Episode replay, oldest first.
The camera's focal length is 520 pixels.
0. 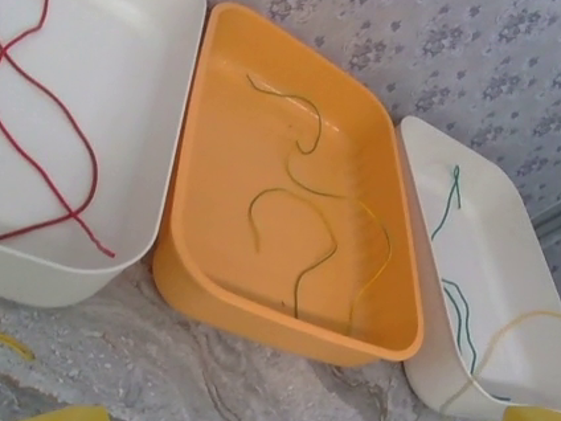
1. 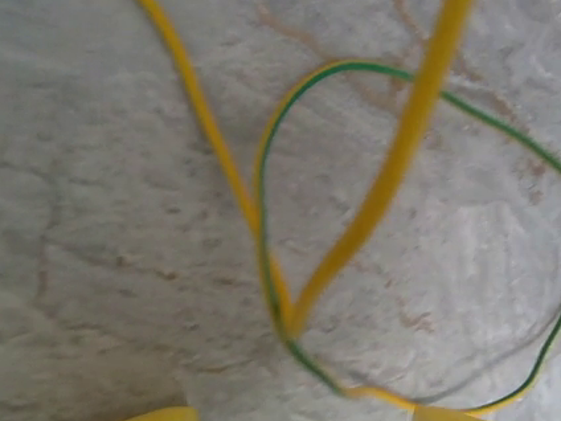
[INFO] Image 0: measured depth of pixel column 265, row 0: 0.563 m
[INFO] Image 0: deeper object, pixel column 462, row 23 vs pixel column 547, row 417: pixel column 462, row 23
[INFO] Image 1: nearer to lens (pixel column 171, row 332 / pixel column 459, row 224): pixel column 171, row 332
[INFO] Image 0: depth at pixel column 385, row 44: 0.609 m
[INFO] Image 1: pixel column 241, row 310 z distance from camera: 0.093 m
